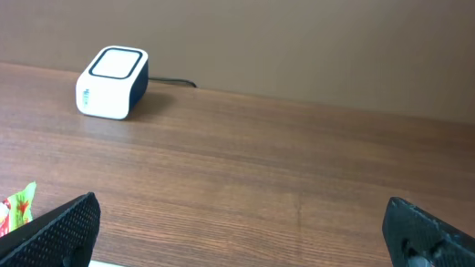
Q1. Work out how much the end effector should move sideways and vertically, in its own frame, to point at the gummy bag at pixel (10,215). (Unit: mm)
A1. 210 mm to the left, 132 mm down

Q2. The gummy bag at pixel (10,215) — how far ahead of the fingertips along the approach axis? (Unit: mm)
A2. 125 mm

